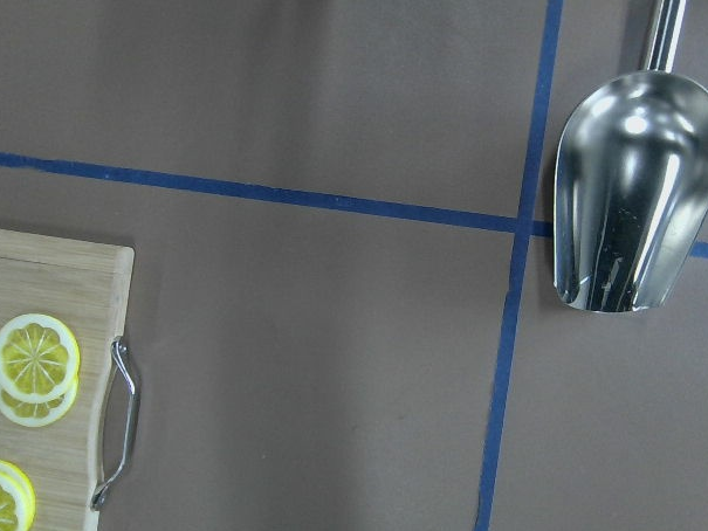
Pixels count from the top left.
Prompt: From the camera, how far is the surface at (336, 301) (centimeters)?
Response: The surface at (336, 301) sits about 36.9 centimeters away.

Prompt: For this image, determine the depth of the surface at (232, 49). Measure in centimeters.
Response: Around 37.1 centimeters.

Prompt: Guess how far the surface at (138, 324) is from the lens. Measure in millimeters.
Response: 375 millimeters, roughly.

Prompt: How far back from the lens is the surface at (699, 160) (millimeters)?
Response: I'd estimate 322 millimeters.

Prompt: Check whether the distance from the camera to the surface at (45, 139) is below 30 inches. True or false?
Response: true

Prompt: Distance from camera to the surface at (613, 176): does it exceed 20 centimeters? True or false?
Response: true

